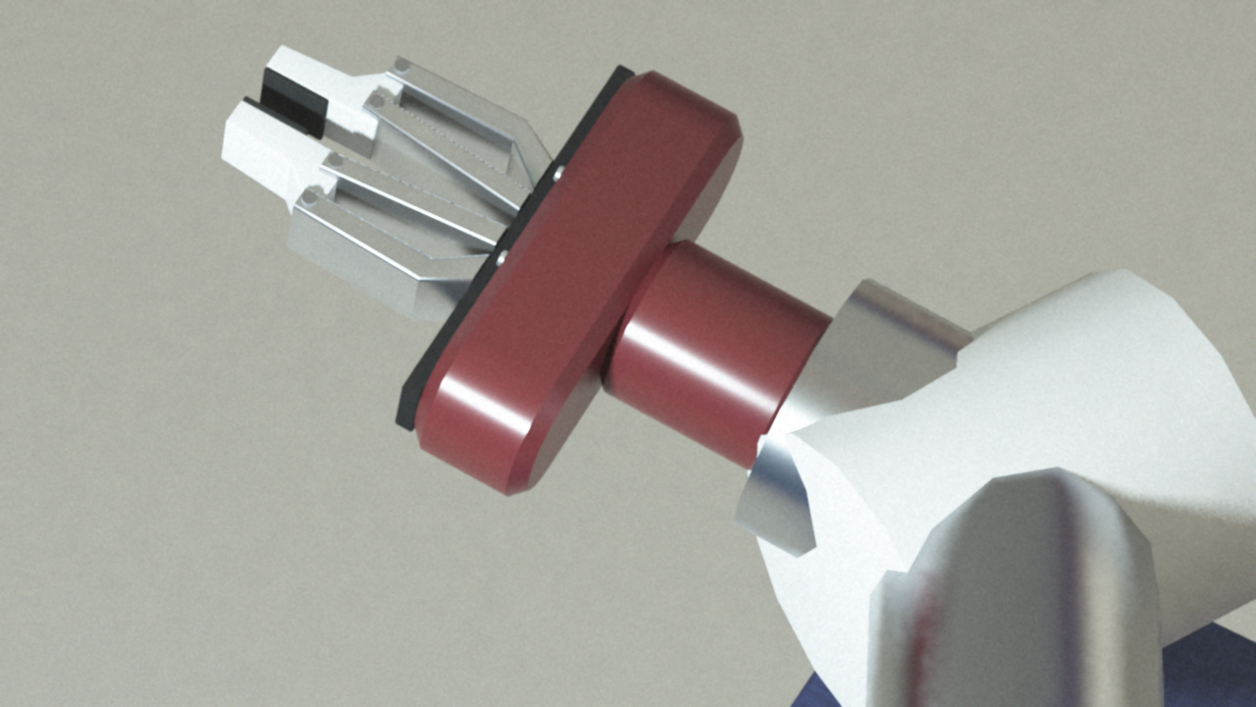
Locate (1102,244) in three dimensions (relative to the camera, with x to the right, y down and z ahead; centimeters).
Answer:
(24.7, -5.7, 278.3)

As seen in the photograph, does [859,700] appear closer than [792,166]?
Yes

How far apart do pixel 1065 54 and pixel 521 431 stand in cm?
138.6

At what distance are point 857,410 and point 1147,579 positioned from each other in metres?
0.10

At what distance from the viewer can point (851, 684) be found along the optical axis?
1.55 metres

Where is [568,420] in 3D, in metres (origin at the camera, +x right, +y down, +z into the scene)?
(-0.017, 0.019, 1.540)

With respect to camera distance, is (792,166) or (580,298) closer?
(580,298)

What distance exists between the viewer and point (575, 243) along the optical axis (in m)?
1.54

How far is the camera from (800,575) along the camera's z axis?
5.076 ft

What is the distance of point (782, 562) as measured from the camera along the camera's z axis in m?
1.55

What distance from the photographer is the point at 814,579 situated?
153.8 cm

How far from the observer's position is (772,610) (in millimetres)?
2640

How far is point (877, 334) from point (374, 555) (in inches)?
45.57

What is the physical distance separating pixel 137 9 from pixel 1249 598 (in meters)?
1.41

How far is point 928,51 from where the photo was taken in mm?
2859

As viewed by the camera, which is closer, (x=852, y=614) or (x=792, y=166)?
(x=852, y=614)

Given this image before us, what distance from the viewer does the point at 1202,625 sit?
1545mm

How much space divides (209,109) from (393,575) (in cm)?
31.5

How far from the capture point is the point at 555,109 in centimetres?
282.9

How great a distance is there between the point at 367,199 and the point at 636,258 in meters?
0.08

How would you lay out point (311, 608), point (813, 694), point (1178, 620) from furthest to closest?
point (311, 608)
point (813, 694)
point (1178, 620)

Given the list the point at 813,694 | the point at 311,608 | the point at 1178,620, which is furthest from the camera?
the point at 311,608

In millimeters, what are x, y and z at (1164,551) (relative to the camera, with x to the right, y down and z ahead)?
(151, 56, 1503)
